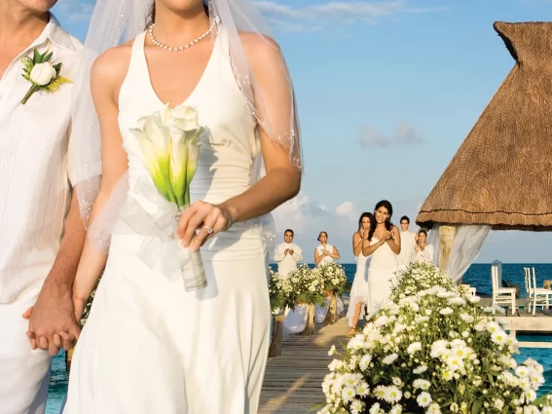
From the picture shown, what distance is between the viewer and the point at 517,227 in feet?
67.3

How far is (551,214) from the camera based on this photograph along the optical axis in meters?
19.3

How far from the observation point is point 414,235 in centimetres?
1867

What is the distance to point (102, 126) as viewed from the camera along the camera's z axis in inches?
116

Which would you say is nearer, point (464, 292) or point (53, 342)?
point (53, 342)

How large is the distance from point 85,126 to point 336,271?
15.4 meters

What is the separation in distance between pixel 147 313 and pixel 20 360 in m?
0.77

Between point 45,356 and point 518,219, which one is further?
point 518,219

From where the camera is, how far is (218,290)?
2.63m

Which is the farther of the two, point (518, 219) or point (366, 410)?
point (518, 219)

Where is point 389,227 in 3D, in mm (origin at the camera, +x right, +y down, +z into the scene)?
(1879, 338, 15376)

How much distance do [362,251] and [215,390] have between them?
13188 millimetres

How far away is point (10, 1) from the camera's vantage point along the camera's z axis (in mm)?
3383

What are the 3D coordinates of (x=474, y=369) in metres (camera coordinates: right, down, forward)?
(0.79, 0.65, 3.68)

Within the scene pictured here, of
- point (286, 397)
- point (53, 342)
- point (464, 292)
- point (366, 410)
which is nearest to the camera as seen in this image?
point (53, 342)

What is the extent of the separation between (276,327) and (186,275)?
11.0 metres

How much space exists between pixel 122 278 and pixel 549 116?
20.1 metres

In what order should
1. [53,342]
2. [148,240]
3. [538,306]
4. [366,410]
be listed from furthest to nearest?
[538,306] → [366,410] → [53,342] → [148,240]

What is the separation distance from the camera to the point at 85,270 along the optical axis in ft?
9.94

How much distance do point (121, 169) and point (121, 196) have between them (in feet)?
0.47

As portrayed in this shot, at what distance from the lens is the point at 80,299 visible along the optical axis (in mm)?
3094

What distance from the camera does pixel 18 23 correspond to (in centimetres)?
341

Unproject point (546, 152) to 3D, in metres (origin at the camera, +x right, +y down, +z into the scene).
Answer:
(6.03, -1.22, 20.41)
